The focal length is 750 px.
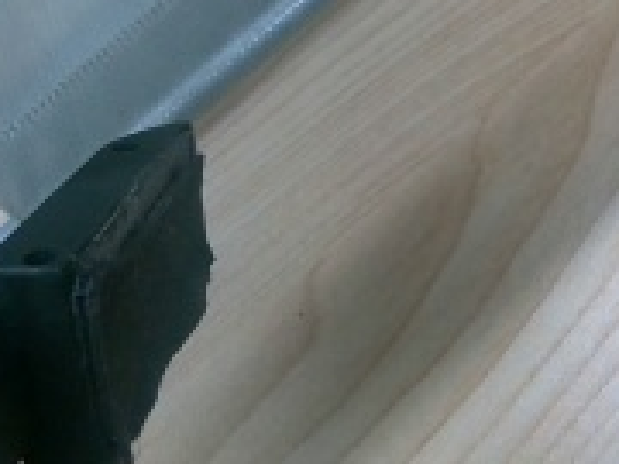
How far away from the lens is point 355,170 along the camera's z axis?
18.0 cm

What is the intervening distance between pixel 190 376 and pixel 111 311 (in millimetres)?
104

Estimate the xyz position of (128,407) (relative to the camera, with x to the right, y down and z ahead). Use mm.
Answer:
(-19, 19, 84)

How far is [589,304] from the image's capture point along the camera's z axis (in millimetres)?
167

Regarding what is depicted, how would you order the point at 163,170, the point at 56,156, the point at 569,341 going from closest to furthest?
the point at 163,170 → the point at 569,341 → the point at 56,156

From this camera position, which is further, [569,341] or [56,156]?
[56,156]

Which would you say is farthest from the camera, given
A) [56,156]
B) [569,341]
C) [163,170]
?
[56,156]

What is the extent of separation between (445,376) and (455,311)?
0.01 meters

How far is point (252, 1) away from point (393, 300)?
3.21 inches

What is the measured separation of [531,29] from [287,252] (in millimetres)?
81

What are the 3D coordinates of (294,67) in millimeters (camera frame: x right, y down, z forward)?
(-3, -41, 186)

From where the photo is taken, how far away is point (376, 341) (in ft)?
0.57

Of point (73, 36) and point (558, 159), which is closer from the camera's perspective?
point (558, 159)

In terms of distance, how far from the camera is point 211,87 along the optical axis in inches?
7.21

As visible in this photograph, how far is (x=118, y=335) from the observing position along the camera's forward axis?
82 millimetres

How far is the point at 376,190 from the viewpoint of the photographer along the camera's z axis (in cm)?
17.9

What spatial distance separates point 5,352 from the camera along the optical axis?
3.08 inches

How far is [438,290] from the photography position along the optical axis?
17.3 cm

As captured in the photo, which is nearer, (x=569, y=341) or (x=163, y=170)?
(x=163, y=170)

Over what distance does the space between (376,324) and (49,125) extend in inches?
3.66

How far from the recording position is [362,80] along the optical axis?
18.3 centimetres

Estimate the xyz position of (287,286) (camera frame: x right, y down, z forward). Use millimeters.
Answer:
(-5, 13, 180)

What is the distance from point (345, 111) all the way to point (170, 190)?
0.09m
